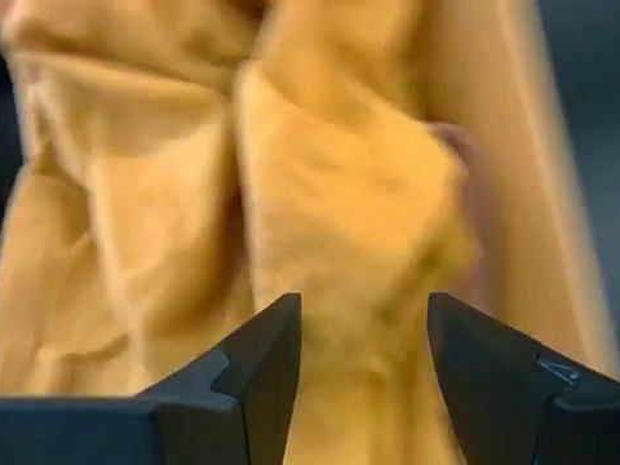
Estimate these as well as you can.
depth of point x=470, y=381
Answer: I'd estimate 7.9 centimetres.
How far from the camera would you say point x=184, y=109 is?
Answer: The depth is 15.4 centimetres.
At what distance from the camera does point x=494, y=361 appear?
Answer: Around 7.0 centimetres.
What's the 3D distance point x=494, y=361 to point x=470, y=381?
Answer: Looks like 1.1 centimetres.
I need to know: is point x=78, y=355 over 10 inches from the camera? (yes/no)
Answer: No
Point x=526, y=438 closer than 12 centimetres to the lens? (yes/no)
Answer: Yes
